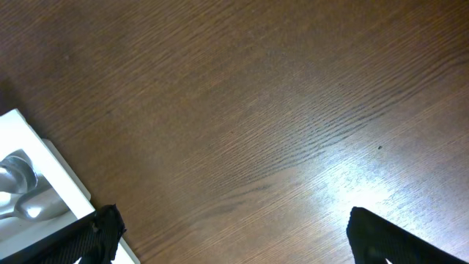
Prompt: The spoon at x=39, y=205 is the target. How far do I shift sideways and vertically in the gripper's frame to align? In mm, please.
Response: 204 mm to the left, 104 mm down.

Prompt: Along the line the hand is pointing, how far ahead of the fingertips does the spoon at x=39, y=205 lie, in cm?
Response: About 12 cm.

